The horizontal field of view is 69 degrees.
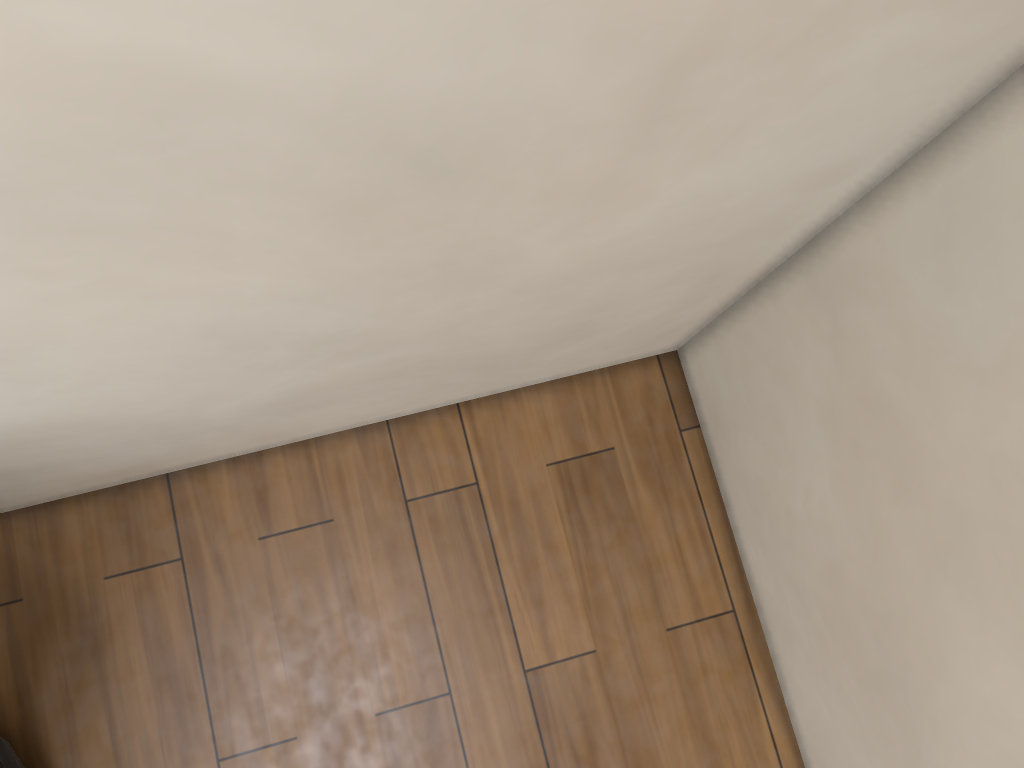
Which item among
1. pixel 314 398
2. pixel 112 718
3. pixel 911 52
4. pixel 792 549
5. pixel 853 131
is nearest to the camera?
pixel 911 52

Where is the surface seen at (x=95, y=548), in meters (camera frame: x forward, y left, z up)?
(1.278, 0.708, -0.280)

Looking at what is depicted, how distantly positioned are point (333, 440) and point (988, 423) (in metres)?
1.004

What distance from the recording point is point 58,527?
1.280 meters

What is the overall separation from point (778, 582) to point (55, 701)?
1195mm

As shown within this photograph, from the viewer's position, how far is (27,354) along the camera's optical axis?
0.619 meters

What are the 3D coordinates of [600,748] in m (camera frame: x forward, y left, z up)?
(1.279, -0.151, -0.620)

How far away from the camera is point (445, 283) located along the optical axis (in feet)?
2.344

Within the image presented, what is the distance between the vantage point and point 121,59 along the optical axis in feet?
1.058

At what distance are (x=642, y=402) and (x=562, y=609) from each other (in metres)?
0.403

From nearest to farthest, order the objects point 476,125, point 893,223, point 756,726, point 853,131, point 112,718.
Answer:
point 476,125
point 853,131
point 893,223
point 112,718
point 756,726

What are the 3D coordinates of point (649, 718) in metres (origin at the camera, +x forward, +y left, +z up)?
(1.295, -0.237, -0.576)

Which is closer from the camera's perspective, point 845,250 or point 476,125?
point 476,125

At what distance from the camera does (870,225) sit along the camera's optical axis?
2.579 ft

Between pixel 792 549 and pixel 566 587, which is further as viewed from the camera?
pixel 566 587

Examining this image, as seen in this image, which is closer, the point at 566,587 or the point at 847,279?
the point at 847,279

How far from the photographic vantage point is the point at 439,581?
131.2cm

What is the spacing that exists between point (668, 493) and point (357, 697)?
646 mm

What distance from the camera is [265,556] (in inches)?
51.08

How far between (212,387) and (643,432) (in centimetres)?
79.9

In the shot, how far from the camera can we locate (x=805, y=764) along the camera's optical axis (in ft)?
4.248

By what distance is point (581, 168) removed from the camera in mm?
545

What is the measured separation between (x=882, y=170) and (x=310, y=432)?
94.5cm
